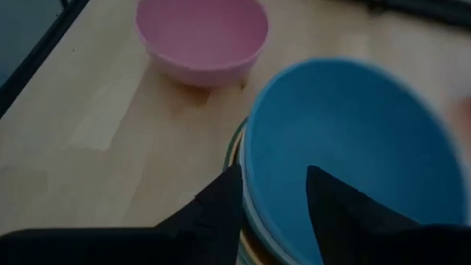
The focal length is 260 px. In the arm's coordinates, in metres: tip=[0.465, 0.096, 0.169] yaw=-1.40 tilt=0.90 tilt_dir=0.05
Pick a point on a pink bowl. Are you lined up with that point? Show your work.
Pink bowl: pixel (203, 27)
Going straight down, the gripper lands at: (233, 236)
Offset right in the image ≈ -0.054 m
Offset up in the image ≈ 0.255 m
Image right, in the arm's axes = (cos(yaw), sin(yaw)) = (cos(-1.40), sin(-1.40)) = (0.170, -0.985)
Image up, in the arm's axes = (-sin(yaw), cos(yaw)) = (0.985, 0.170)
Move = offset right · image right + offset up · image up = -0.054 · (0.170, -0.985) + 0.255 · (0.985, 0.170) = (0.242, 0.097) m
New position = tip + move = (0.465, 0.096) + (0.242, 0.097) = (0.707, 0.193) m
Distance to move = √(0.242² + 0.097²) = 0.261 m
Lined up (within 0.02 m)? 0.261 ≥ 0.02, so no
